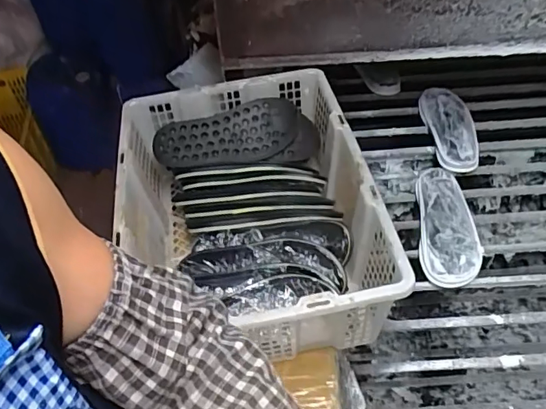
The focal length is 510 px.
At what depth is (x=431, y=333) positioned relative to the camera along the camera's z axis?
133.5cm

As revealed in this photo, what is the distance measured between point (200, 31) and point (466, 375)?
3.401ft

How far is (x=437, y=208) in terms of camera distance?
35.05 inches

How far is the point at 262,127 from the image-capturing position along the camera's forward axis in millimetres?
852

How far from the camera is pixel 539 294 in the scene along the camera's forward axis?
117.5 cm

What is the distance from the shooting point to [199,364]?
38.6 centimetres

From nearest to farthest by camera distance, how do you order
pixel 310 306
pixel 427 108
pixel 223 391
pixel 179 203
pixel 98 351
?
pixel 98 351 → pixel 223 391 → pixel 310 306 → pixel 179 203 → pixel 427 108

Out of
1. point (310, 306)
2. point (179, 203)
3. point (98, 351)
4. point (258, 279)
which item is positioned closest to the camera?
point (98, 351)

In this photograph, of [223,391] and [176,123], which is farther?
[176,123]

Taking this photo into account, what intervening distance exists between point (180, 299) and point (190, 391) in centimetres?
6.9

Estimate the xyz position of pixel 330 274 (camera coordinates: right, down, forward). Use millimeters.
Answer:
(82, 99, 720)

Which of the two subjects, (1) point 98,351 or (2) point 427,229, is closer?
(1) point 98,351

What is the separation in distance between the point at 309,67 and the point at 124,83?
113.5 cm

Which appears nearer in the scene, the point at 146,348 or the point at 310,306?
the point at 146,348

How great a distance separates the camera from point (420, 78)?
1221 mm

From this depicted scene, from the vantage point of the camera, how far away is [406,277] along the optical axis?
0.573 metres

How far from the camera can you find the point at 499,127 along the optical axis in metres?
1.125

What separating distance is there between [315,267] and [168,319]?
0.392 m

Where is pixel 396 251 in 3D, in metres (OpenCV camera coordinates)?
(0.145, 0.055, 0.598)

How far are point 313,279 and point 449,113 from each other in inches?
22.72

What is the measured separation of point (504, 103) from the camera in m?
1.164

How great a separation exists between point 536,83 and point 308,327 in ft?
2.935

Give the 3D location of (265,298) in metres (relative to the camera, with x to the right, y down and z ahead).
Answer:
(-0.011, 0.129, 0.693)
